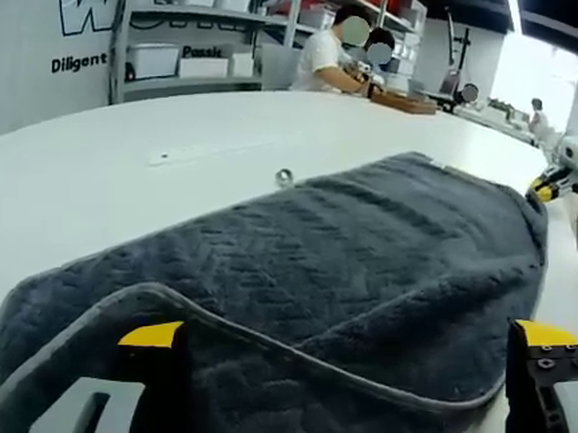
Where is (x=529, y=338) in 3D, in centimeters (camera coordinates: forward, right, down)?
(7.0, 8.6, 4.9)

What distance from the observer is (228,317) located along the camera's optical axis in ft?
0.57

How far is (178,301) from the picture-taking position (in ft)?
0.57

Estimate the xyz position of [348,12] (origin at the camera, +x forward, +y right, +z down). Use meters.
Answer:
(1.396, 0.305, -1.257)

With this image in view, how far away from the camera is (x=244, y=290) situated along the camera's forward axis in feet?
0.64

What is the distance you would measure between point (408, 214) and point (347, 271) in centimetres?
13.9

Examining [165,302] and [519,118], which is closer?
[165,302]

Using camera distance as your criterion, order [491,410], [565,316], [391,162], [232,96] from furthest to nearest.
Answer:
[232,96]
[391,162]
[565,316]
[491,410]

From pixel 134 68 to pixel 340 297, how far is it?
2331 millimetres

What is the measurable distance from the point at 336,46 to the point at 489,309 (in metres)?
1.67

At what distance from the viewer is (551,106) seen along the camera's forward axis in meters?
3.24

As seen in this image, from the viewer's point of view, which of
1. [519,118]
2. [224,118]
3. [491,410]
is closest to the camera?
[491,410]

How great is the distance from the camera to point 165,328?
0.11m

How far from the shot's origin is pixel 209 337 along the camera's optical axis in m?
0.15

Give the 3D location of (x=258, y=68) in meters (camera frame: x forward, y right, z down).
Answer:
(2.520, -0.350, -1.430)

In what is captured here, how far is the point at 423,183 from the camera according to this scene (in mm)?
404

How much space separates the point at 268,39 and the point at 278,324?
331.0 centimetres

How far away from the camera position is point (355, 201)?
12.92 inches

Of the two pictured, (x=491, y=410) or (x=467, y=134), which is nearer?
(x=491, y=410)

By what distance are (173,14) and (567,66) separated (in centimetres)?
617.8

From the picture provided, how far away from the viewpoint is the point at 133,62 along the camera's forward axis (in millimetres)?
1725

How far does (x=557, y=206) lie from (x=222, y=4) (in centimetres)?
236.2
